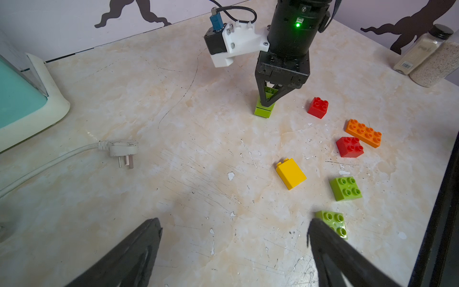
| the small lime-green studded brick at (x=346, y=191) range from camera | 9.7 inches |
| jaw tip to the small green brick at (x=333, y=218) distance | 8.2 inches |
| the small lime-green studded brick at (x=346, y=191) left or right of hand | right |
